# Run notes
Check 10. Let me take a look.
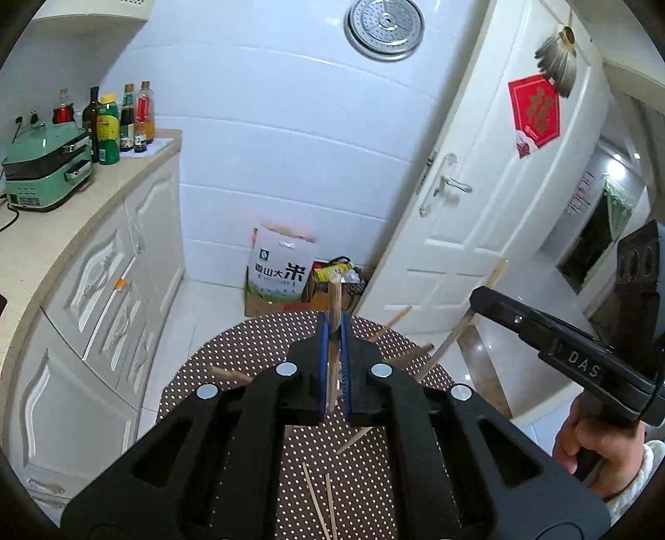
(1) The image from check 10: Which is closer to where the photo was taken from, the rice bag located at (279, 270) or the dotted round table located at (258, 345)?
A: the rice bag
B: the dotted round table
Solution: B
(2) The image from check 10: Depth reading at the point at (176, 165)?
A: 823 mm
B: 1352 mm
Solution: A
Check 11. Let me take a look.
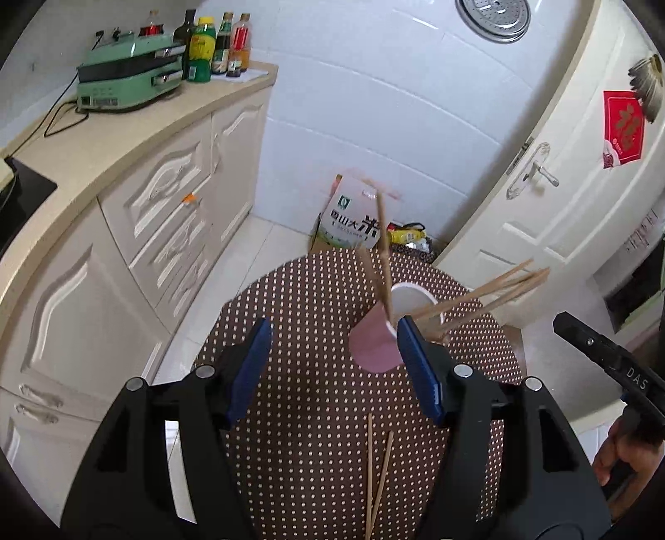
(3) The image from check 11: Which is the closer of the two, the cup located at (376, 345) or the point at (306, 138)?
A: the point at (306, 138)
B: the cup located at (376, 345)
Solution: B
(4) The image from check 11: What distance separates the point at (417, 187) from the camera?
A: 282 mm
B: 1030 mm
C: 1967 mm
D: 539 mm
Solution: B
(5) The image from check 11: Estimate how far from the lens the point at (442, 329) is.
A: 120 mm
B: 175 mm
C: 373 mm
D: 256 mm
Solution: D
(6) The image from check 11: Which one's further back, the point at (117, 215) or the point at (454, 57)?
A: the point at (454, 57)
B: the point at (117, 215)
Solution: A
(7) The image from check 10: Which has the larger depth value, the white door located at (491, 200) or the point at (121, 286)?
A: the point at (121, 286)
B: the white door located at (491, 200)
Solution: B
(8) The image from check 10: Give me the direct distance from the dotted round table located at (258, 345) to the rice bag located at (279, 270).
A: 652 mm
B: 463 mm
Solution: A
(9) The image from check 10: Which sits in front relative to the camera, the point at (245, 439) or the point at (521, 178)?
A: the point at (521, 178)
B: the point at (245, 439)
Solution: B
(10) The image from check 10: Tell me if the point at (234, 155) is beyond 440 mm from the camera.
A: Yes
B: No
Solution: A
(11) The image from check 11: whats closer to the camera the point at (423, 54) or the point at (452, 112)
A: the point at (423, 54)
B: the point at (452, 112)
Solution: A
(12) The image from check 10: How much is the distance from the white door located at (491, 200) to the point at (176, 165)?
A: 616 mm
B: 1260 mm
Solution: B
